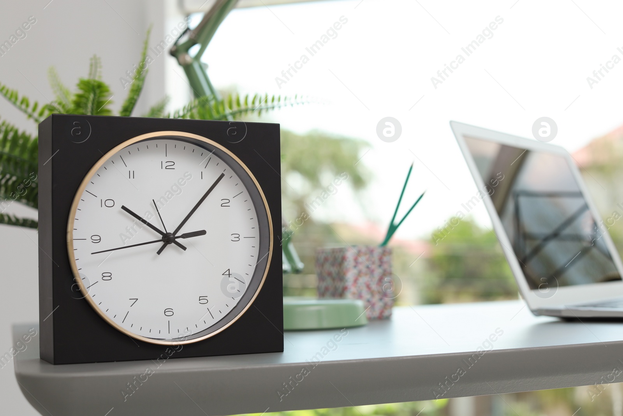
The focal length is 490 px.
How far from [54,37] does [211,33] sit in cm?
93

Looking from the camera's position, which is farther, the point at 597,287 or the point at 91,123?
the point at 597,287

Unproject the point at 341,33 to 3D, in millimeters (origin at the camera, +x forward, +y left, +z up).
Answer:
(2891, -177, 1031)

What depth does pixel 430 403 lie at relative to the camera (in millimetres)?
3770

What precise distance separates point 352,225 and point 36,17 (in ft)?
12.0

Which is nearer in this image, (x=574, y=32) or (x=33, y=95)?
(x=33, y=95)

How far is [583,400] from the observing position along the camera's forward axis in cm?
340

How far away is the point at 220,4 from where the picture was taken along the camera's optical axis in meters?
0.94

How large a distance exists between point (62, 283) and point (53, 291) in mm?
11

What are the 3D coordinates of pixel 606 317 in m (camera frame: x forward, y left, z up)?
(0.78, -0.47, -0.18)

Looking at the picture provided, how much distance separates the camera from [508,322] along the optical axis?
840mm

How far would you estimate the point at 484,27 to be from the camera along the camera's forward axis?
2.61m

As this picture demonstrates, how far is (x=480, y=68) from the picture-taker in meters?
2.73

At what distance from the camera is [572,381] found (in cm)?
54

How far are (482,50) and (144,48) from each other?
6.89ft

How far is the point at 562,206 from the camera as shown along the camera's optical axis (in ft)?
3.57

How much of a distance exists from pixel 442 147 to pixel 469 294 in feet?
7.60

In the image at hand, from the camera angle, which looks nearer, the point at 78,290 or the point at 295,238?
the point at 78,290

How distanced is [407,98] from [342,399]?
9.29ft

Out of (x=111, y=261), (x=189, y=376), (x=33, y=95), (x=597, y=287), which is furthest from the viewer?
(x=33, y=95)

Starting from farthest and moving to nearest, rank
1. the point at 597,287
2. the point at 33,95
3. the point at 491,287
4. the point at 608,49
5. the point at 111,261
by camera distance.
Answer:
the point at 491,287 → the point at 608,49 → the point at 33,95 → the point at 597,287 → the point at 111,261

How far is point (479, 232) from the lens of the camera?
16.5 feet

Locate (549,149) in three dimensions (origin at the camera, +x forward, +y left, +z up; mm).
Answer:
(1144, -557, 136)
